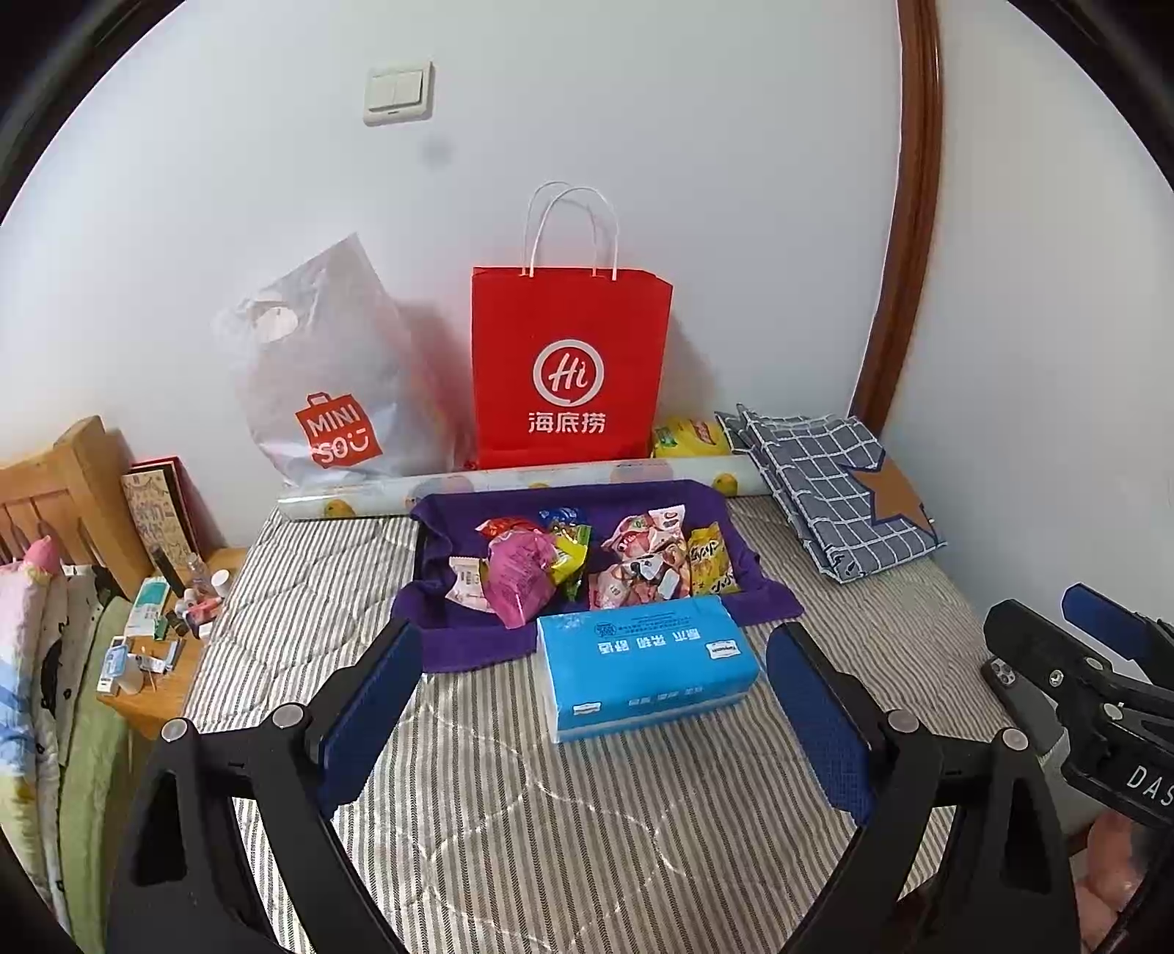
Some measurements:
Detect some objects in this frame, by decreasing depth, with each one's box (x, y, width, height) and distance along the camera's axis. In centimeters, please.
- yellow plastic package: [652, 418, 79, 40]; 64.8 cm
- folded plaid cushion: [717, 405, 227, 178]; 56.5 cm
- red paper bag: [472, 252, 200, 216]; 51.5 cm
- pink snack bag: [602, 505, 83, 53]; 45.4 cm
- white plastic bag: [213, 235, 240, 252]; 42.3 cm
- yellow snack bag: [688, 522, 52, 74]; 41.1 cm
- yellow snack bag: [548, 533, 40, 53]; 40.2 cm
- pink snack bag: [588, 564, 43, 46]; 38.9 cm
- pink snack bag: [484, 531, 74, 98]; 36.6 cm
- purple cloth: [393, 481, 410, 191]; 33.8 cm
- blue tissue box: [536, 596, 223, 147]; 29.7 cm

